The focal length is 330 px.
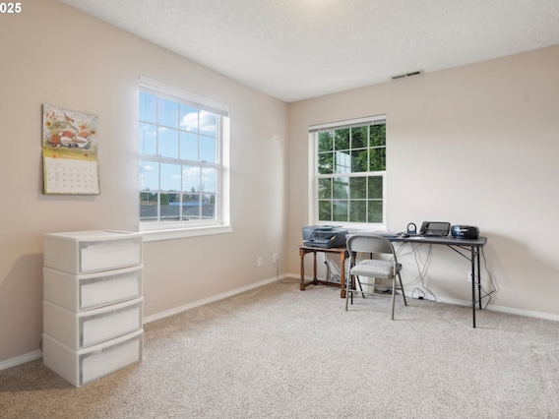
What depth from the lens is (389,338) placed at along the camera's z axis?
2.62m

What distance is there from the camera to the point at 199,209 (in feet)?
12.1

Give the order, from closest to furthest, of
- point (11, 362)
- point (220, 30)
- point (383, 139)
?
point (11, 362) → point (220, 30) → point (383, 139)

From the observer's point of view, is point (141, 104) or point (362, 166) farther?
point (362, 166)

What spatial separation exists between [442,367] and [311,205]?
2.87m

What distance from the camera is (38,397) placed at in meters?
1.88

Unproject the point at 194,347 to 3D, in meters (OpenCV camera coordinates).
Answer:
(-0.64, 1.05, 2.51)

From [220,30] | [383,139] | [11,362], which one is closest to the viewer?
[11,362]

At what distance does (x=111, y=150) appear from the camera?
280 centimetres

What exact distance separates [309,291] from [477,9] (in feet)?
10.5

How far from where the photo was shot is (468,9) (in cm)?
246

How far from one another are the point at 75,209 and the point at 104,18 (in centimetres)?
155

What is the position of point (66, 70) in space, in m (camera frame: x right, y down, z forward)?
(-1.60, -1.05, 2.53)

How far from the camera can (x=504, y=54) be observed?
3185mm

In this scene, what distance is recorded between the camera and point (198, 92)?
3.51 meters

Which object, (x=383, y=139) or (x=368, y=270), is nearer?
(x=368, y=270)

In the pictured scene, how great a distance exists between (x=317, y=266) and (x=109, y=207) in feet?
9.14

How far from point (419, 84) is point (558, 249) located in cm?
220

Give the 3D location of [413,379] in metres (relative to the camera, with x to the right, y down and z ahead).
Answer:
(0.84, 1.06, 2.02)

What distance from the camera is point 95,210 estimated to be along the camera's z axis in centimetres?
270

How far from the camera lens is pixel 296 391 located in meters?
1.91

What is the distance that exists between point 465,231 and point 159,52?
342 cm

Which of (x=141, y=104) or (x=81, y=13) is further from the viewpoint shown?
(x=141, y=104)
